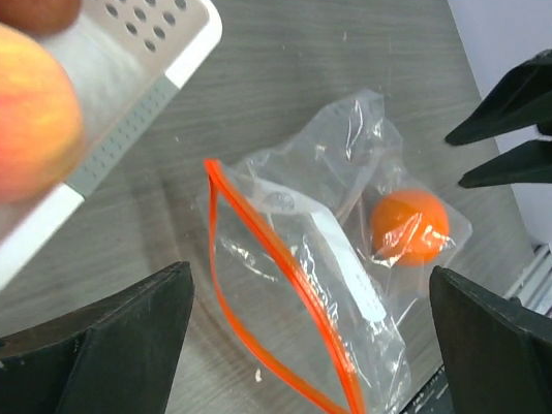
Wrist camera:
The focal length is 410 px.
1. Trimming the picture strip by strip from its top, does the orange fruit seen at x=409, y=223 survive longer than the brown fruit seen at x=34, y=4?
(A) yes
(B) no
A
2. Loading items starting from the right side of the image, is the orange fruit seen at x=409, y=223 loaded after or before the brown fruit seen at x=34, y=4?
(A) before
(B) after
A
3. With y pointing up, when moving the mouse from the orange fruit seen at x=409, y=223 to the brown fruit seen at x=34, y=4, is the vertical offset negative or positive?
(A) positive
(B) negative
A
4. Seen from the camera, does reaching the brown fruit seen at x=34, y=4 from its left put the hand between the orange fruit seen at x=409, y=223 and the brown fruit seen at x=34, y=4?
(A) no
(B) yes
A
